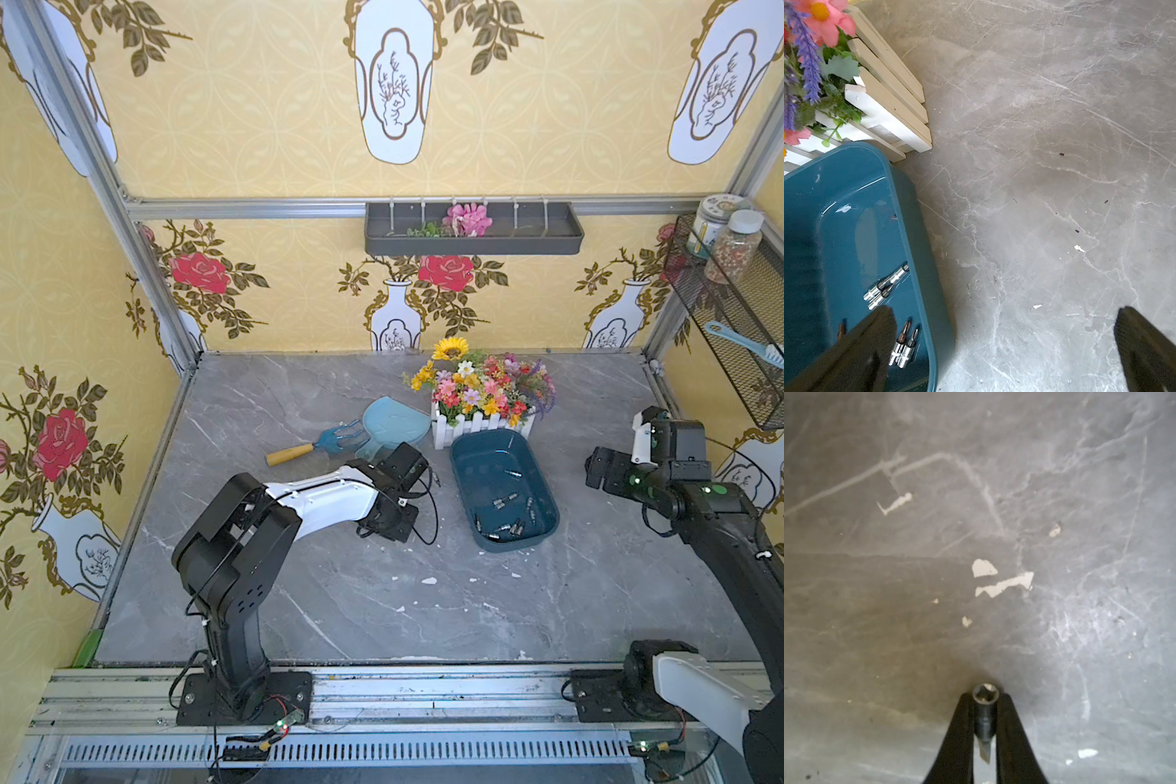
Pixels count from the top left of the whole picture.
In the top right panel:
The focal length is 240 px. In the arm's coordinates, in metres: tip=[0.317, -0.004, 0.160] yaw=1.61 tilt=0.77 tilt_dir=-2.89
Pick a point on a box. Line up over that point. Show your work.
Box: pixel (809, 249)
Spot straight below the gripper: (1033, 281)
Offset right in the image ≈ -0.268 m
Offset up in the image ≈ 0.029 m
Image right, in the arm's axes = (cos(yaw), sin(yaw)) = (cos(1.61), sin(1.61)) = (-0.039, 0.999)
Image up, in the arm's axes = (-sin(yaw), cos(yaw)) = (-0.999, -0.039)
Move = offset right × image right + offset up × image up = -0.268 × (-0.039, 0.999) + 0.029 × (-0.999, -0.039) = (-0.019, -0.269) m
Goal = tip + move = (0.317, -0.004) + (-0.019, -0.269) = (0.298, -0.273) m
Length of the move = √((-0.019)² + (-0.269)²) = 0.270 m
Lined up to begin with (within 0.02 m)? 0.270 ≥ 0.02, so no
